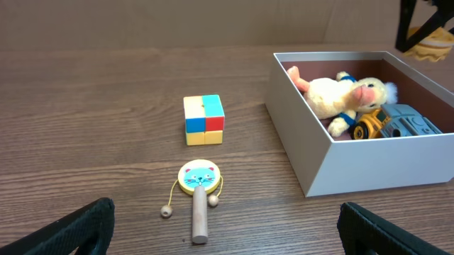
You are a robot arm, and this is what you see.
**how far do the fingers have to go forward to get to the yellow cat-face rattle located at (199,180)
(in millimetres) Format: JSON**
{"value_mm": 142}

**How much does the wrist need to advance for the fingertips to be even with the toy truck located at (393,121)? (in millimetres) Format: JSON**
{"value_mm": 182}

**Which side would I find the yellow cat-face rattle located at (199,180) on relative to my fingers, left or right? Format: JSON**
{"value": "left"}

**Must the jaws be moved left so they line up with the toy truck located at (393,121)? Format: JSON**
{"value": false}

